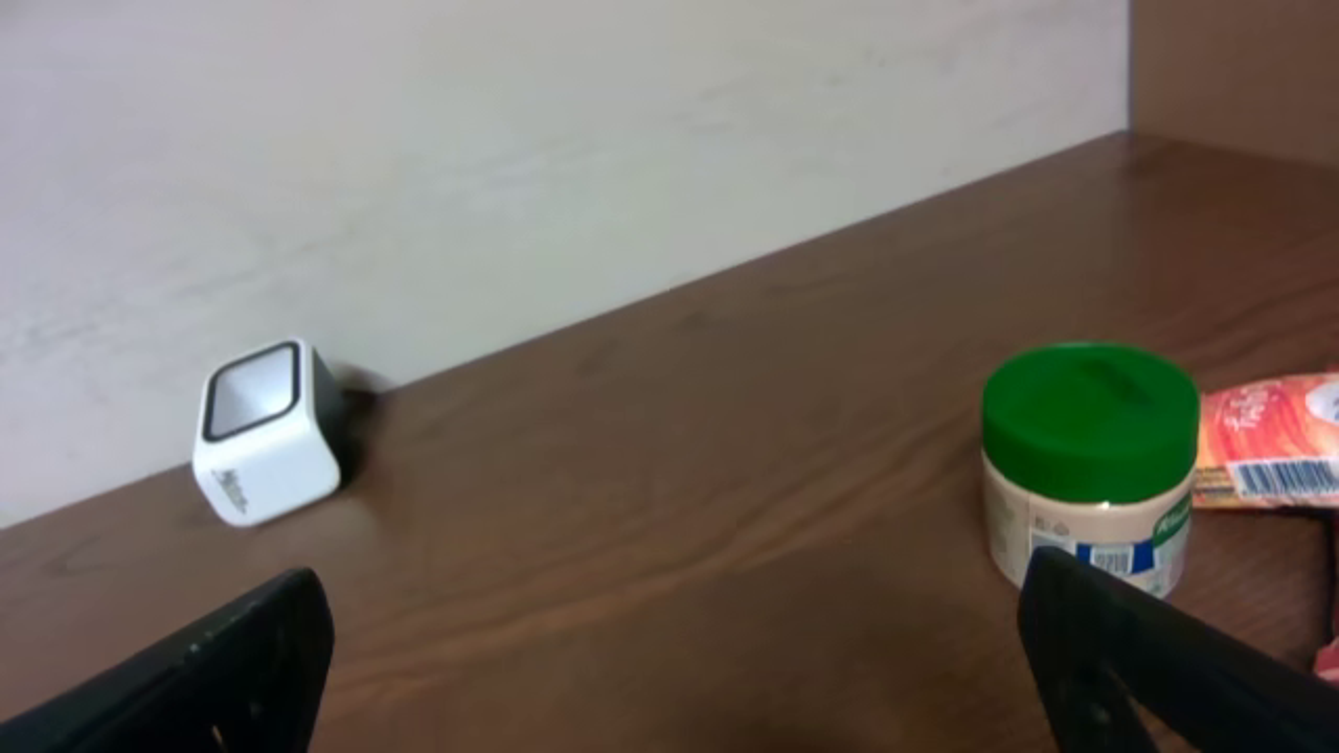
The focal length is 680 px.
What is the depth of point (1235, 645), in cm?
7.0
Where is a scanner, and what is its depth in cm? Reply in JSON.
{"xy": [266, 434], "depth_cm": 46.7}
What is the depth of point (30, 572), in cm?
52.1
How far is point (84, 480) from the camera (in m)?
0.602
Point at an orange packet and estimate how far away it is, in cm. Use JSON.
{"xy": [1275, 440], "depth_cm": 25.1}
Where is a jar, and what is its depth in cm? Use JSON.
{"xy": [1091, 465], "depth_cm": 21.6}
